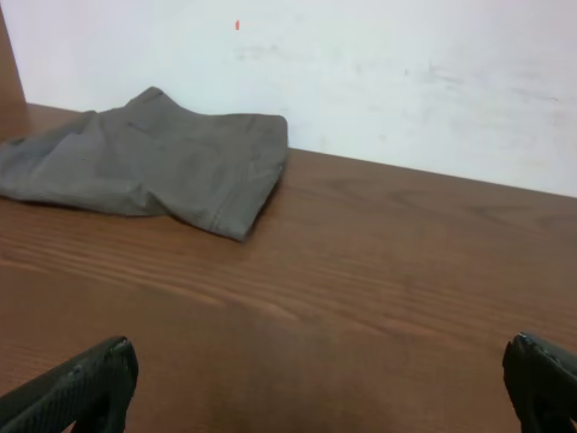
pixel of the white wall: column 416, row 72
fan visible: no
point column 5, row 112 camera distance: 24.5 inches
